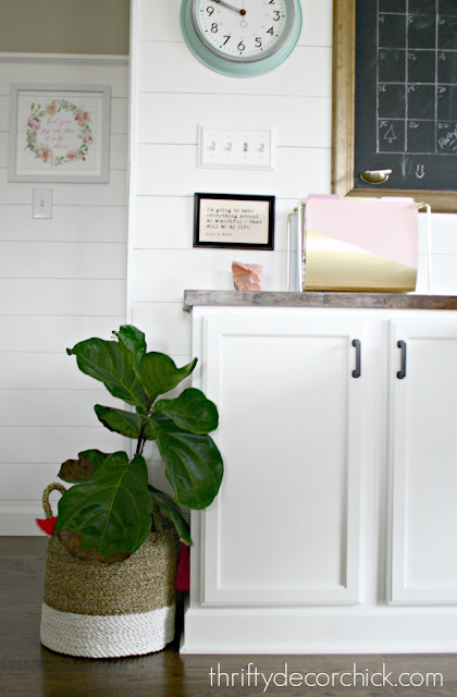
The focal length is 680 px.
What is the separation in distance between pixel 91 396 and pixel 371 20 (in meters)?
1.82

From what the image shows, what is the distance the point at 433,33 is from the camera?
79.6 inches

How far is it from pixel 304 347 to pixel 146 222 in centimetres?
64

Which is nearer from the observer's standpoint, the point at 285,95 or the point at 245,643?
the point at 245,643

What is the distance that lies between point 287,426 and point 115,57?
198 centimetres

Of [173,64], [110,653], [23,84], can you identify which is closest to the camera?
[110,653]

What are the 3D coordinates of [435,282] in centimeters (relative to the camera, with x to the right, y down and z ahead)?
(63, -20, 206)

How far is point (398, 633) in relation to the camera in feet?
5.49

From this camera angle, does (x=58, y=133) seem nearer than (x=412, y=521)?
No

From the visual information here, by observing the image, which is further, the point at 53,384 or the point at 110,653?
the point at 53,384

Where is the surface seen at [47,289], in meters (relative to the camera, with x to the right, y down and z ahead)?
(-0.79, -0.26, 2.94)

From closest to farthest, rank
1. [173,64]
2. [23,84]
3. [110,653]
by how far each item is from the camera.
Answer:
[110,653]
[173,64]
[23,84]

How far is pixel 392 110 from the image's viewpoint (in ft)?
6.61

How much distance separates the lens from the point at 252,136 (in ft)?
6.54

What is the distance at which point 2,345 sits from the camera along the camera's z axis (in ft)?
9.64

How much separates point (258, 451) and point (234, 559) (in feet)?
0.87

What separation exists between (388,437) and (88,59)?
6.99 feet

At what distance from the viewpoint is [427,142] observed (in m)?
2.02

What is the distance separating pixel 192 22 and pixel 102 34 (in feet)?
3.72

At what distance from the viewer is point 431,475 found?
5.51 ft

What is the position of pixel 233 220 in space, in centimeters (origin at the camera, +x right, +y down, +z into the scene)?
(1, -37, 199)

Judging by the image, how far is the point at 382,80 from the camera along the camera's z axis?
79.1 inches

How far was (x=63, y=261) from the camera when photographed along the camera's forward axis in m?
2.94
